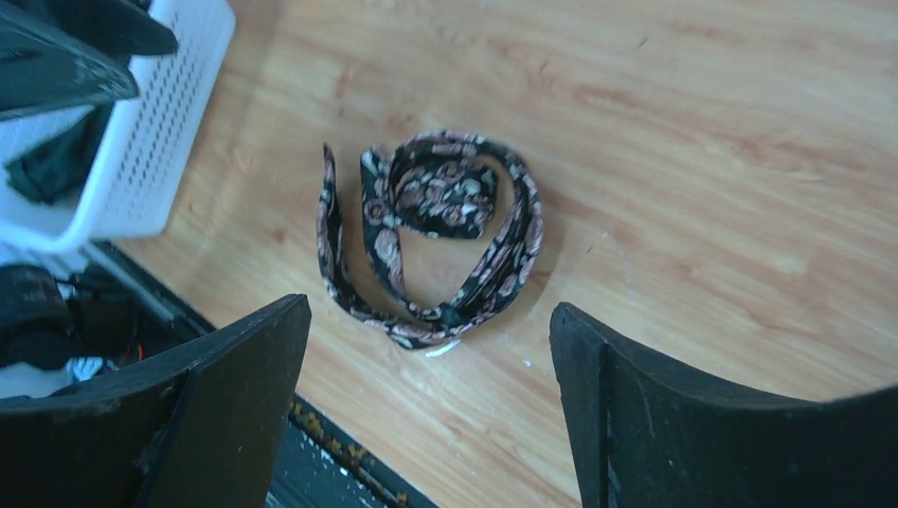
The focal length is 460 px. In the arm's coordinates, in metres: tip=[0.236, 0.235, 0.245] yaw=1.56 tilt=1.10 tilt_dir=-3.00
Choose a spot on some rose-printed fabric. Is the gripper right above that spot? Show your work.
Rose-printed fabric: at (428, 182)
Going straight down, the gripper lands at: (528, 327)
Offset right in the image ≈ -0.074 m
Offset up in the image ≈ 0.122 m
Image right, in the arm's axes = (cos(yaw), sin(yaw)) = (cos(1.56), sin(1.56)) = (0.011, 1.000)
Image up, in the arm's axes = (-sin(yaw), cos(yaw)) = (-1.000, 0.011)
Move = offset right * image right + offset up * image up = -0.074 * (0.011, 1.000) + 0.122 * (-1.000, 0.011) = (-0.123, -0.073) m
New position = tip + move = (0.236, 0.235) + (-0.123, -0.073) = (0.113, 0.162) m
Distance to move = sqrt((-0.123)^2 + (-0.073)^2) = 0.143 m
Lined up (within 0.02 m)? 0.143 >= 0.02, so no
